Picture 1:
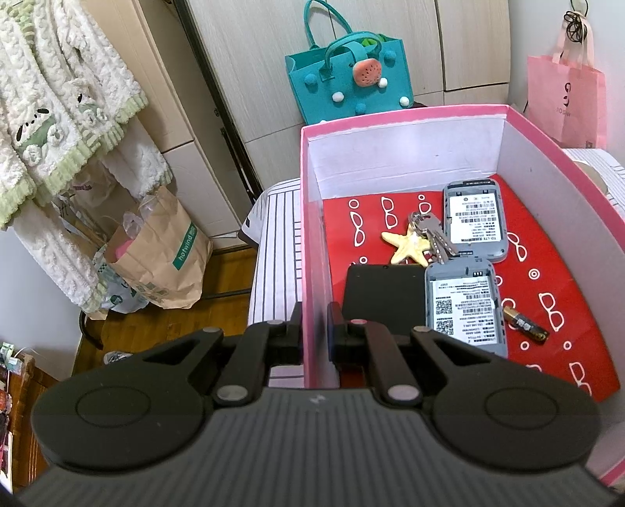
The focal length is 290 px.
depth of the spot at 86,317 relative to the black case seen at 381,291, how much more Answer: 0.793 meters
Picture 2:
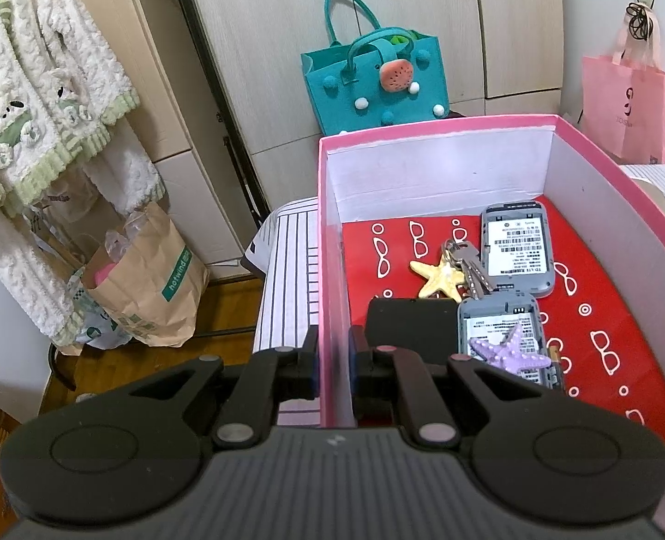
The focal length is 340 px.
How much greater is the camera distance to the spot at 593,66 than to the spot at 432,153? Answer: 0.355 meters
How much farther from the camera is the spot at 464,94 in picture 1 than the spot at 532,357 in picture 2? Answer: 0.695 meters
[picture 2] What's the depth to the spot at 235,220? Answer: 1.141 meters
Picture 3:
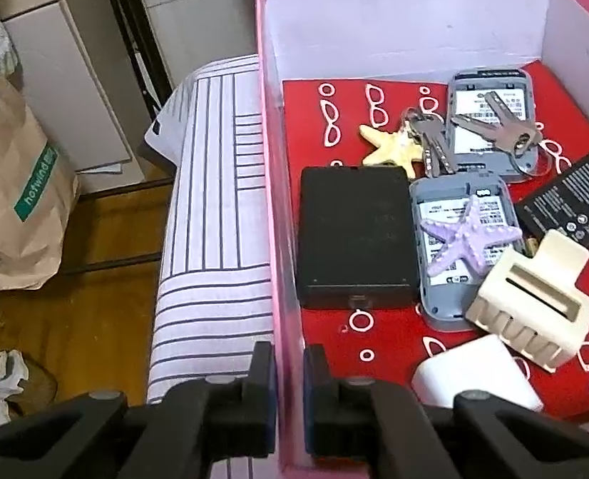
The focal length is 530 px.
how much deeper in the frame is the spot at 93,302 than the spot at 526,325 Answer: 0.885 meters
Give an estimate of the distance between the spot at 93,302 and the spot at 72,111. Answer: 0.438 meters
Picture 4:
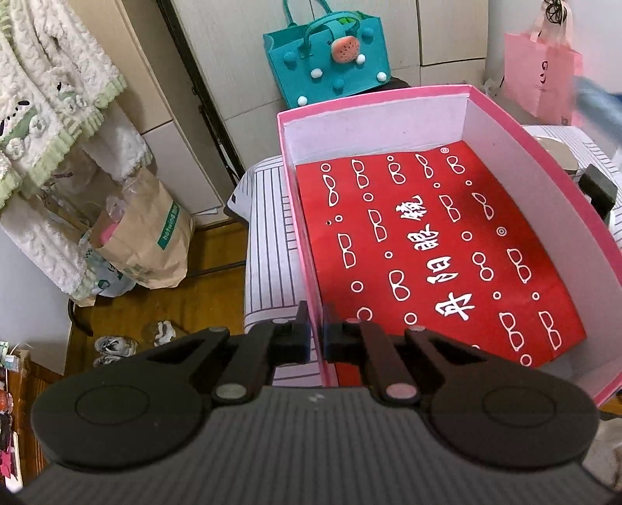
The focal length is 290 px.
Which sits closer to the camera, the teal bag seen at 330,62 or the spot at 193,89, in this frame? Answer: the teal bag seen at 330,62
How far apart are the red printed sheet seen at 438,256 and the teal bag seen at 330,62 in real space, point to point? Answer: 0.603 meters
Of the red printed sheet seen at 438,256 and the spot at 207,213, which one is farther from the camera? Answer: the spot at 207,213
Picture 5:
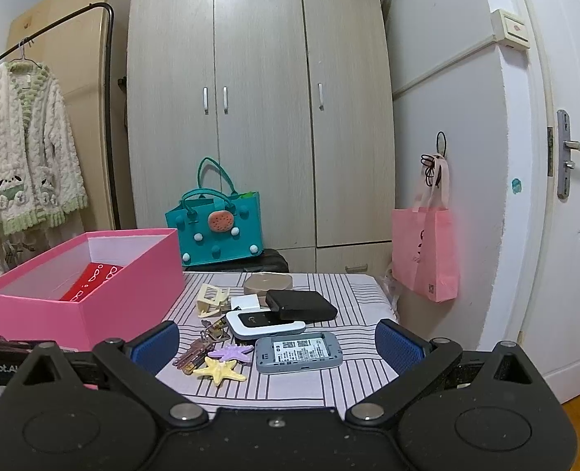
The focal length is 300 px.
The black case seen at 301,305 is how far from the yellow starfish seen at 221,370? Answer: 0.149 meters
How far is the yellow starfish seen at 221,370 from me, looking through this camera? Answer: 0.297 meters
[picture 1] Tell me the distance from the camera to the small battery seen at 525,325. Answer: 0.164 meters
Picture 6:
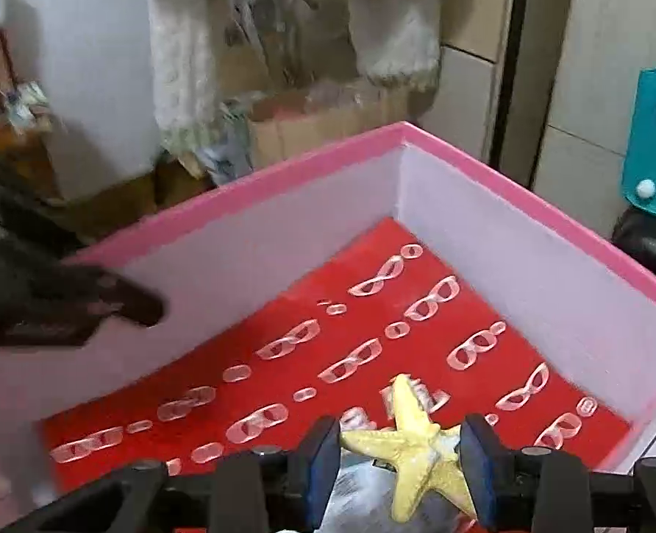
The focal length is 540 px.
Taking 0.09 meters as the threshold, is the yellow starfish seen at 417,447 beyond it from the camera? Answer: yes
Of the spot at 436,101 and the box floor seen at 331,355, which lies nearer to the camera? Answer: the box floor seen at 331,355
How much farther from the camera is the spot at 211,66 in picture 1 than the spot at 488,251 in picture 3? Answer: 0.403 meters
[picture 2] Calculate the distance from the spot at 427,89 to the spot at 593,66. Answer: 0.534 meters
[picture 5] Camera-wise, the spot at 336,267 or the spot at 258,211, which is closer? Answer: the spot at 258,211
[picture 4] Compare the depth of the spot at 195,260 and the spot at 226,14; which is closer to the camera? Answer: the spot at 226,14
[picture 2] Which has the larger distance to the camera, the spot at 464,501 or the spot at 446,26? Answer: the spot at 446,26
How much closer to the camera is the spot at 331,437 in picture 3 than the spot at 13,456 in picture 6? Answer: 0.149 meters
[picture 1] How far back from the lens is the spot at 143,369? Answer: 0.060 meters
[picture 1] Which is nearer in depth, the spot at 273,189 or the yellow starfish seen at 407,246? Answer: the yellow starfish seen at 407,246
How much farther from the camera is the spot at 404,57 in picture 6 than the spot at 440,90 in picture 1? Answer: 0.218 meters
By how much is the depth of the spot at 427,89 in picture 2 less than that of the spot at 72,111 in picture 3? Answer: 0.465 meters
